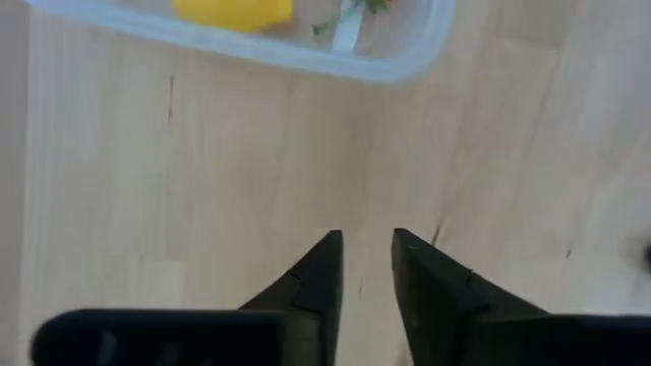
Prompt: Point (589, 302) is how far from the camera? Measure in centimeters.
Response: about 21.6 centimeters

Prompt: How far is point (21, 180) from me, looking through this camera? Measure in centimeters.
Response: about 17.8 centimeters

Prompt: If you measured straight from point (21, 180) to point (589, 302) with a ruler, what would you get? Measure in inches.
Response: about 13.9 inches

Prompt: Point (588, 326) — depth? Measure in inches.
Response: about 1.3 inches

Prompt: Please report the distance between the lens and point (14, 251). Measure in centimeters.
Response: about 18.5 centimeters

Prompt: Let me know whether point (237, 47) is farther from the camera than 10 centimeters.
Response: yes

